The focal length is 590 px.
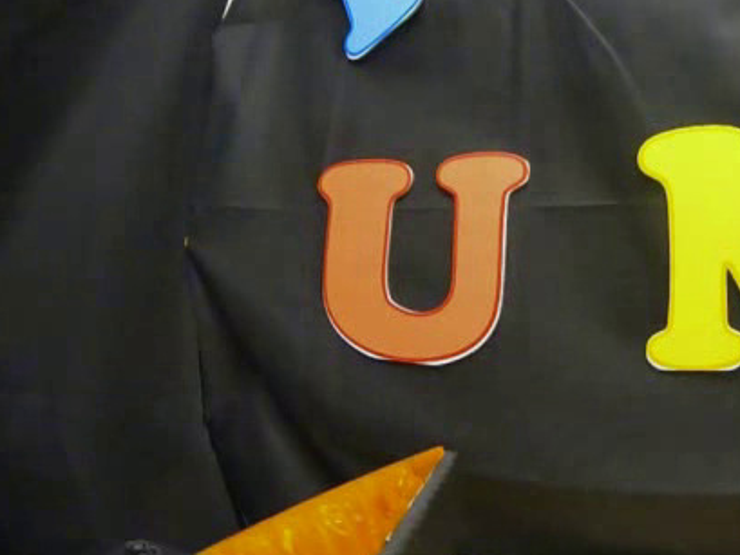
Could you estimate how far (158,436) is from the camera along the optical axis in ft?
2.97

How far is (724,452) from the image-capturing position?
0.49 m

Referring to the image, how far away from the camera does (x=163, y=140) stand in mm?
928

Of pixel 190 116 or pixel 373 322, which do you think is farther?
pixel 190 116

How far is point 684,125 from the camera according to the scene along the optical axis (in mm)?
490

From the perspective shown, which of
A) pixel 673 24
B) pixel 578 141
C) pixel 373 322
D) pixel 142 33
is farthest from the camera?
pixel 142 33

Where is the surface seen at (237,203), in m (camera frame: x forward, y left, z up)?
(0.912, 0.220, 0.125)

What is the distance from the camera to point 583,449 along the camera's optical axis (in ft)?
1.91

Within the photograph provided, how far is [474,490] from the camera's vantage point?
0.67 m

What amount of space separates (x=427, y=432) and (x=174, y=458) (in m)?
0.49

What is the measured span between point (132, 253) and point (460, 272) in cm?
55.8

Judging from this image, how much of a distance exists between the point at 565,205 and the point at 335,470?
0.55 meters

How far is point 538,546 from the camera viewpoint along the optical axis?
2.110 ft

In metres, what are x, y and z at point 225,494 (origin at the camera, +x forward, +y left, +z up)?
(0.961, 0.299, -0.433)

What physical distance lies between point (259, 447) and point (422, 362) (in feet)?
1.32

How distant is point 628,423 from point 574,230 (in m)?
0.25

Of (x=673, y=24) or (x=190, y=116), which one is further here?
(x=190, y=116)

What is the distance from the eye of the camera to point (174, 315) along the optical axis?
0.94 meters

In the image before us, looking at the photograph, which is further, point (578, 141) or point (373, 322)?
point (373, 322)

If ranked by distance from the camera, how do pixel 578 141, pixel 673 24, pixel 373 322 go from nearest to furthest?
pixel 673 24
pixel 578 141
pixel 373 322

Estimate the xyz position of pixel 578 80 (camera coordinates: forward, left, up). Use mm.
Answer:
(583, -225, 256)

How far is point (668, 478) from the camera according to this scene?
0.53 meters

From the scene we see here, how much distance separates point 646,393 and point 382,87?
58.5 centimetres
